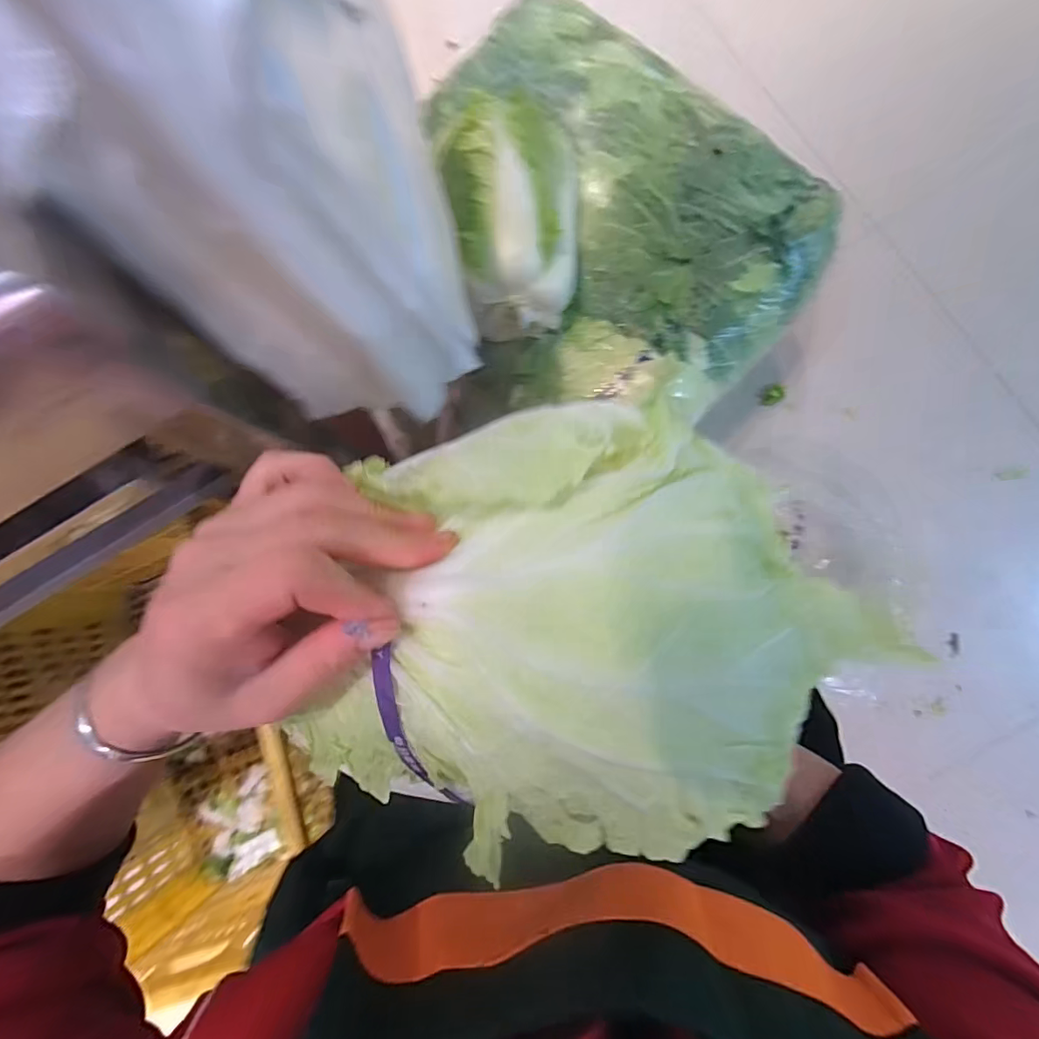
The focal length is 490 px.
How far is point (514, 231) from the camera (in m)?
0.513
